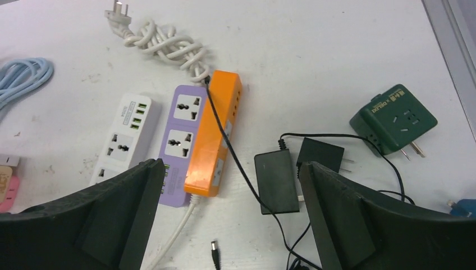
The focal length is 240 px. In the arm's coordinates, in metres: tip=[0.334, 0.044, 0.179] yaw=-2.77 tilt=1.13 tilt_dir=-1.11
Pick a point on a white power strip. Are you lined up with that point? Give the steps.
White power strip: at (134, 124)
Where the gripper would land if lowered vertically: (255, 180)
Gap right in the image ~ -0.165 m
Gap up in the image ~ 0.076 m
Image right, in the arm's axes = (cos(yaw), sin(yaw)) = (cos(-2.77), sin(-2.77)) = (-0.932, -0.363)
Image up, in the arm's axes = (-sin(yaw), cos(yaw)) = (0.363, -0.932)
Move = gap right * image right + gap up * image up = -0.165 * (-0.932, -0.363) + 0.076 * (0.363, -0.932) = (0.181, -0.011) m
Goal = tip + move = (0.334, 0.044) + (0.181, -0.011) = (0.515, 0.033) m
Length of the move = sqrt(0.181**2 + (-0.011)**2) = 0.181 m
Lined up (within 0.02 m)? 0.181 >= 0.02, so no
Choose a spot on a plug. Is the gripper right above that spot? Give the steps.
Plug: at (394, 119)
Where the gripper would land if lowered vertically: (255, 180)
Gap right in the image ~ 0.150 m
Gap up in the image ~ 0.059 m
Image right, in the arm's axes = (cos(yaw), sin(yaw)) = (cos(-2.77), sin(-2.77)) = (-0.932, -0.363)
Image up, in the arm's axes = (-sin(yaw), cos(yaw)) = (0.363, -0.932)
Move = gap right * image right + gap up * image up = 0.150 * (-0.932, -0.363) + 0.059 * (0.363, -0.932) = (-0.118, -0.109) m
Goal = tip + move = (0.334, 0.044) + (-0.118, -0.109) = (0.216, -0.065) m
Length of the move = sqrt((-0.118)**2 + (-0.109)**2) = 0.161 m
Lined up (within 0.02 m)? 0.161 >= 0.02, so no
